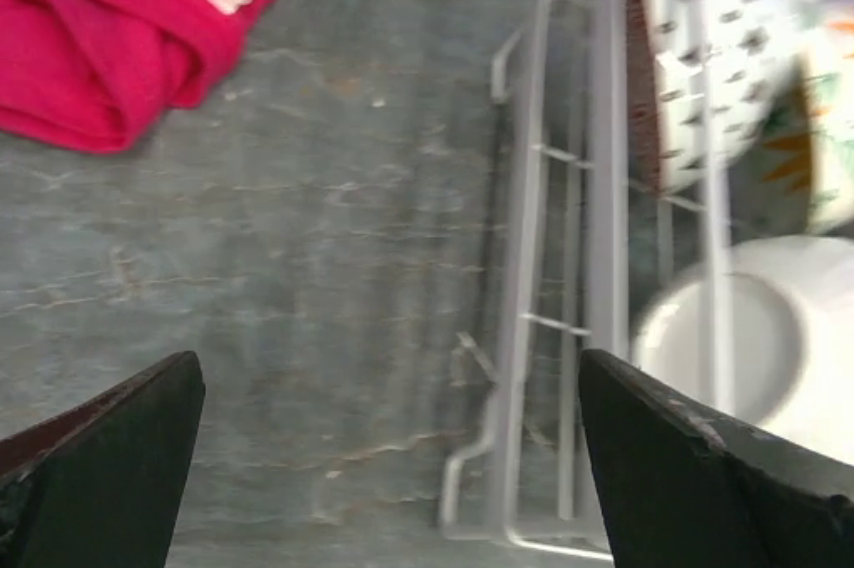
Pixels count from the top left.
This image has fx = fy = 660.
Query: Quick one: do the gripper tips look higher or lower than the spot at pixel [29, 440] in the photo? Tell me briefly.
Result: In the photo, the gripper tips appear higher than the spot at pixel [29, 440].
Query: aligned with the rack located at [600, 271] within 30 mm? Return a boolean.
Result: false
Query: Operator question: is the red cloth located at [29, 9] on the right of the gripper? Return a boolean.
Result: false
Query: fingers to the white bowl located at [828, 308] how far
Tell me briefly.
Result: 133 mm in a straight line.
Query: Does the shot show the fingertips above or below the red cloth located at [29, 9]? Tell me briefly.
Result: The fingertips appear below the red cloth located at [29, 9] in the shot.
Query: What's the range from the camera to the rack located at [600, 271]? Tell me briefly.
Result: Maybe 205 mm.
